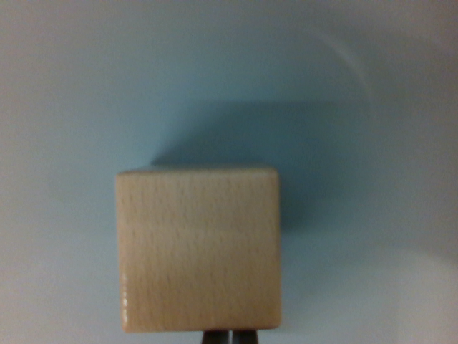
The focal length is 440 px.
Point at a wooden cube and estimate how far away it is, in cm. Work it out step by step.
Position in the image: (199, 228)
Edges: (197, 167), (200, 329)
Size in pixels = sqrt((200 - 197)**2 + (329 - 167)**2) = 162 px
Physical size ~ 4.3 cm
Depth = focal length * physical size / size in pixels = 440 * 4.3 / 162 = 11.7 cm
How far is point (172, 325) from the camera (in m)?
0.116
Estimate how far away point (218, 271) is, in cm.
11.6
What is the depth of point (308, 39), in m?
0.157
